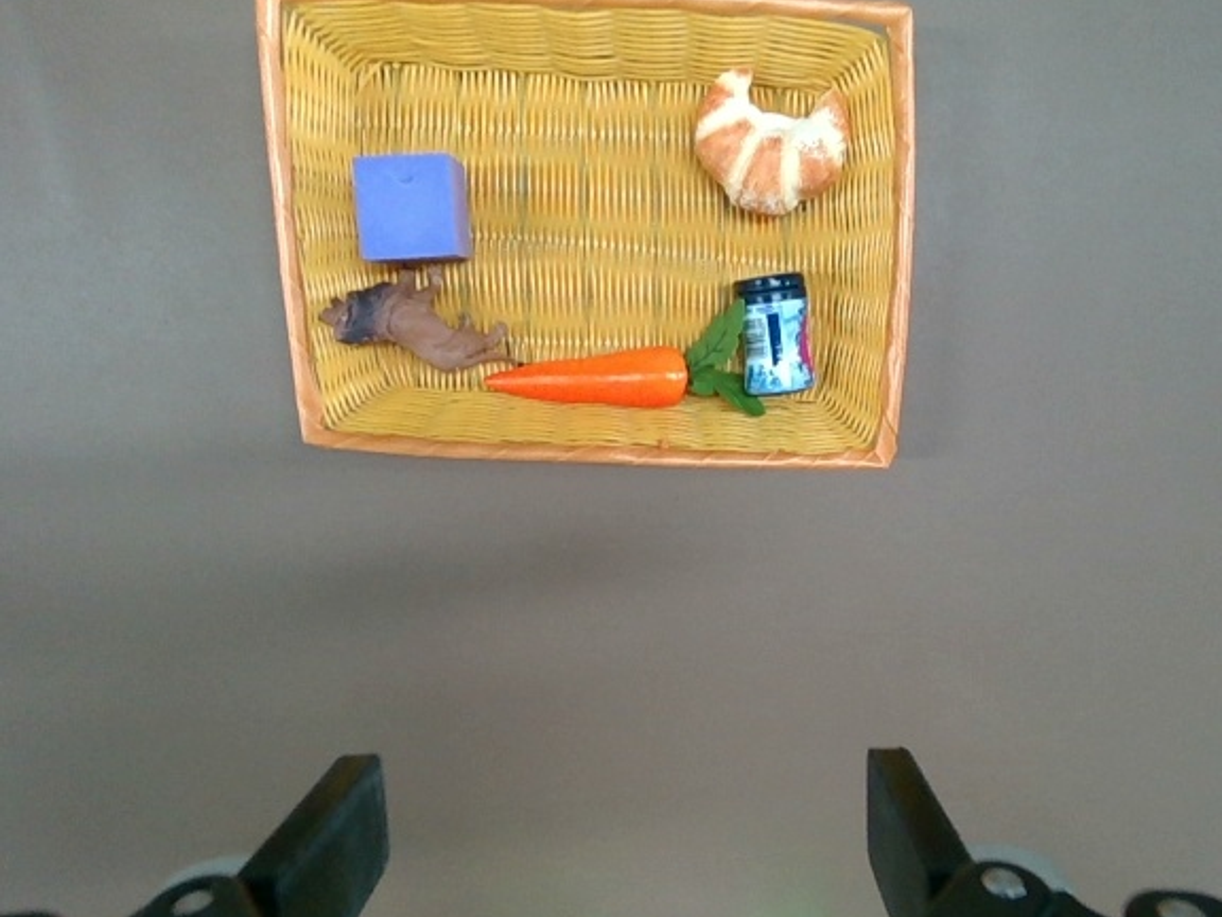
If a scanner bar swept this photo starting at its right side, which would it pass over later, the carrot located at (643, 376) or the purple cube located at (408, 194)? the purple cube
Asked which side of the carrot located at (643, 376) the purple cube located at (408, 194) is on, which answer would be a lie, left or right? right
